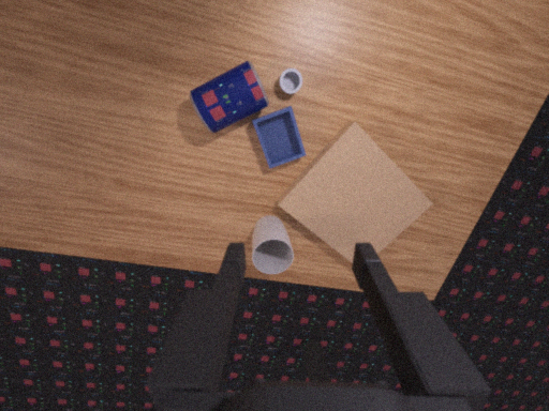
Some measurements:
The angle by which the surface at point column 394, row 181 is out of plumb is 90 deg.
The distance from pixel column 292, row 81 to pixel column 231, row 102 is 13.0 cm.
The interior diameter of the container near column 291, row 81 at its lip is 2.9 cm.
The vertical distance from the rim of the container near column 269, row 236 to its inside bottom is 10.8 cm.
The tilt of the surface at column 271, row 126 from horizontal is 0 deg.
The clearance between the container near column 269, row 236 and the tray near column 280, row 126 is 10.6 cm.
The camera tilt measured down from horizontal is 68 deg.
